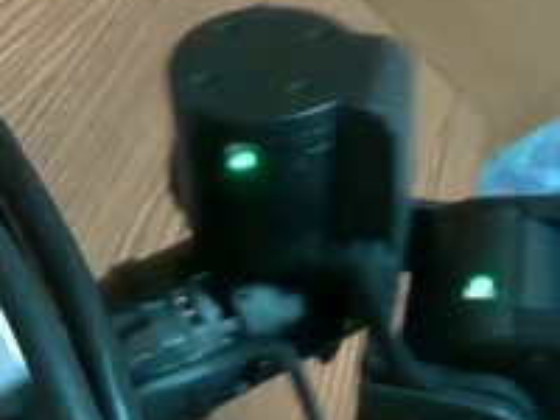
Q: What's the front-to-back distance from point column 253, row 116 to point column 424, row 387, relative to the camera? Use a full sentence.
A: Subtracting the depth of point column 253, row 116 from that of point column 424, row 387 gives 43 mm.
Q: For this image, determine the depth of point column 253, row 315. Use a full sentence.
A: From the lens, point column 253, row 315 is about 287 mm away.
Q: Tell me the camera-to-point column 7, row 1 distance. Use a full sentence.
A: The depth of point column 7, row 1 is 557 mm.
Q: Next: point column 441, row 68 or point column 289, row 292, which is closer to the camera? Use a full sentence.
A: Comparing how far point column 441, row 68 and point column 289, row 292 are from the camera, the nearer is point column 289, row 292.
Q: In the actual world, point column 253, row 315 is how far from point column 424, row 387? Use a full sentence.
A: Taking depth into account, point column 253, row 315 and point column 424, row 387 are 56 mm apart.
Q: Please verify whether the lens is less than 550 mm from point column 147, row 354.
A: yes
